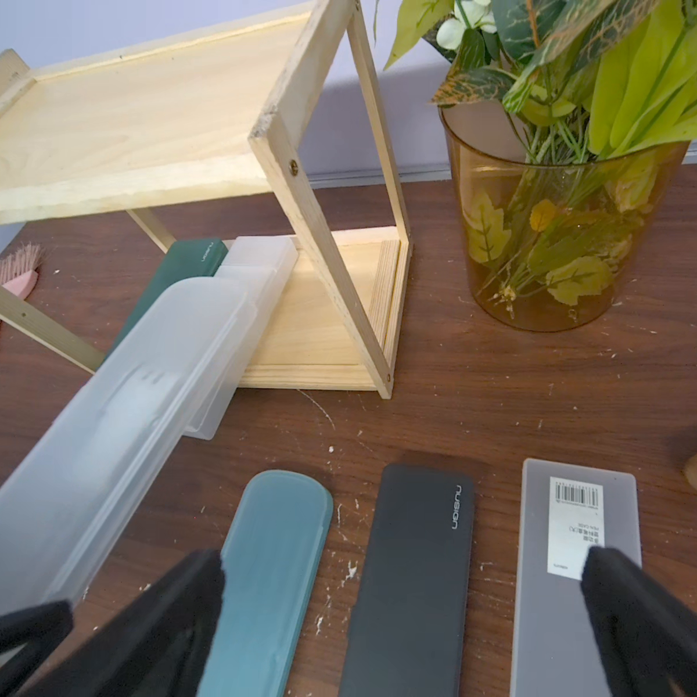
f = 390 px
| claw alignment to the frosted grey case at (557, 664) | 10 centimetres right, then 16 centimetres down |
| left/right shift for the teal case at (282, 518) | 8 centimetres left |
| gripper approach distance the teal case at (282, 518) | 16 centimetres |
| the frosted grey case at (557, 664) along-axis offset from the jaw tips | 6 centimetres |
